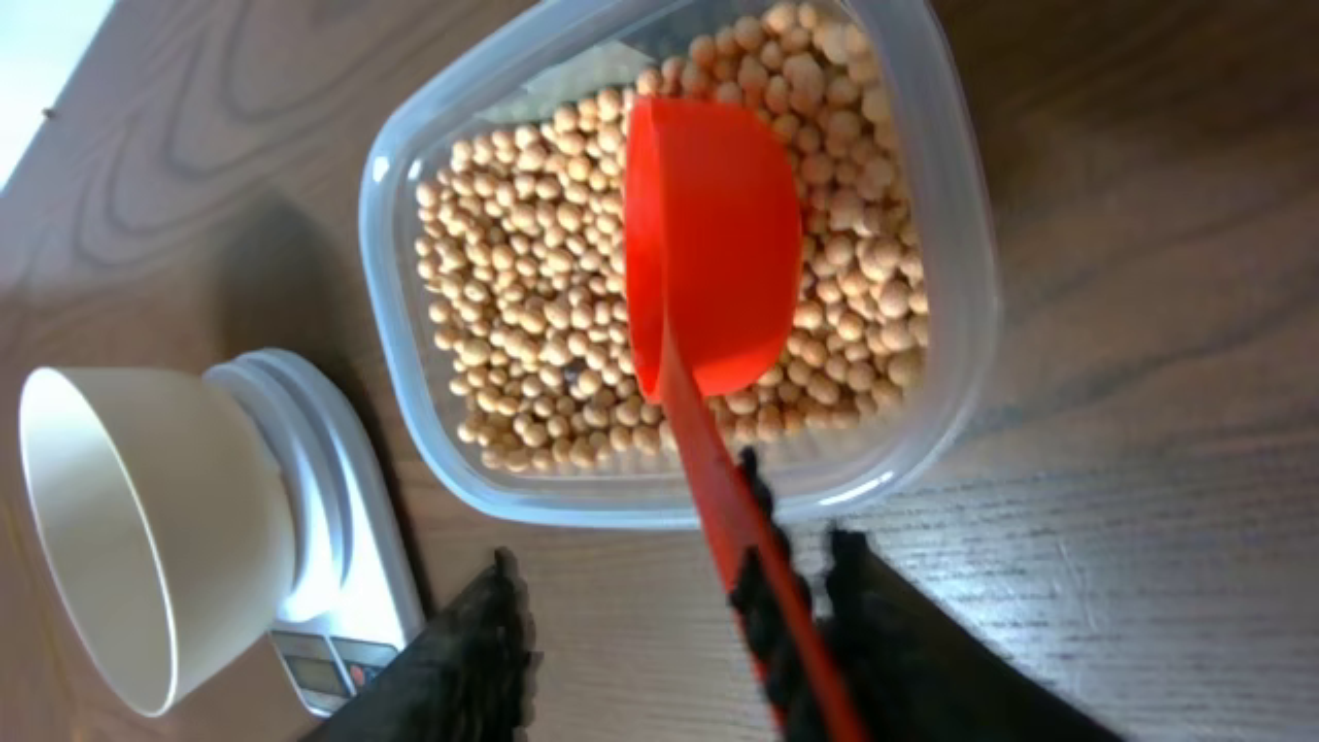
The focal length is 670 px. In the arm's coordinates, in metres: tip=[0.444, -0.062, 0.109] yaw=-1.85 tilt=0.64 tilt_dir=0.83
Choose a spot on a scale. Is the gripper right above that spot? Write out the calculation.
Scale: at (351, 619)
Where the gripper would land: (795, 503)
Error right in the image: about -0.259 m
Error up in the image: about -0.135 m
Image right, in the arm's axes = (cos(yaw), sin(yaw)) = (cos(-1.85), sin(-1.85)) = (-0.276, -0.961)
Image up, in the arm's axes = (-sin(yaw), cos(yaw)) = (0.961, -0.276)
Move = error right * image right + error up * image up = -0.259 * (-0.276, -0.961) + (-0.135) * (0.961, -0.276) = (-0.058, 0.286) m
Goal = tip + move = (0.444, -0.062) + (-0.058, 0.286) = (0.386, 0.224) m
Length of the move = sqrt((-0.058)^2 + 0.286^2) = 0.292 m
Lined up (within 0.02 m)? 0.292 >= 0.02, so no
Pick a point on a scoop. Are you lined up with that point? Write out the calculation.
Scoop: at (712, 219)
Where the gripper would land: (795, 503)
Error right in the image: about -0.012 m
Error up in the image: about 0.057 m
Image right, in the arm's axes = (cos(yaw), sin(yaw)) = (cos(-1.85), sin(-1.85)) = (-0.276, -0.961)
Image up, in the arm's axes = (-sin(yaw), cos(yaw)) = (0.961, -0.276)
Move = error right * image right + error up * image up = -0.012 * (-0.276, -0.961) + 0.057 * (0.961, -0.276) = (0.058, -0.004) m
Goal = tip + move = (0.444, -0.062) + (0.058, -0.004) = (0.502, -0.066) m
Length of the move = sqrt(0.058^2 + (-0.004)^2) = 0.058 m
Lined up (within 0.02 m)? 0.058 >= 0.02, so no
